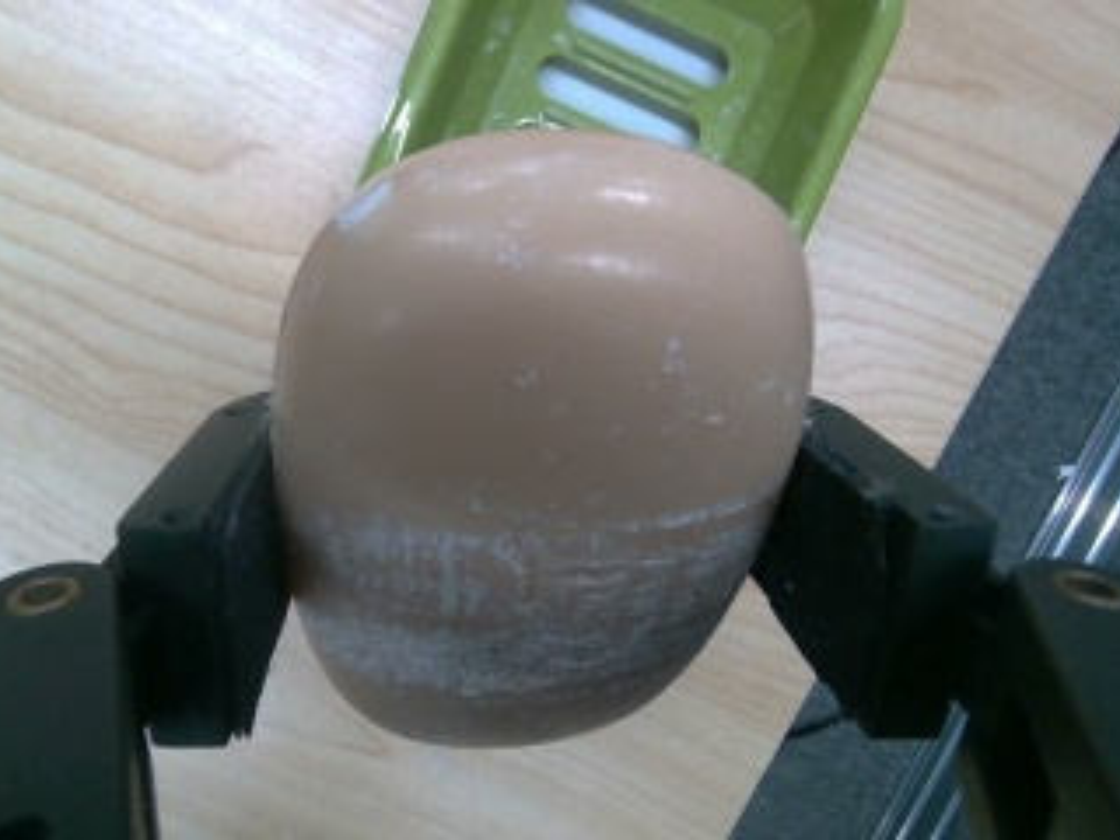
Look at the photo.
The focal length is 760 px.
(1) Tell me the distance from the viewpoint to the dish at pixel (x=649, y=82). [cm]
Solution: Its depth is about 18.5 centimetres.
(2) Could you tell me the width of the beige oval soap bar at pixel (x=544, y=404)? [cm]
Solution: The beige oval soap bar at pixel (x=544, y=404): about 5.8 centimetres.
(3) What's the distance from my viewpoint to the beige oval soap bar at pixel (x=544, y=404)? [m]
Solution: About 0.073 metres from the camera.
